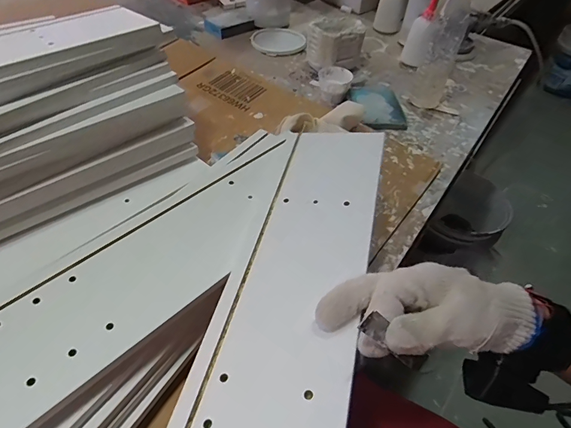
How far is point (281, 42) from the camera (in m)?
0.90
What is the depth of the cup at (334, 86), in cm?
75.2
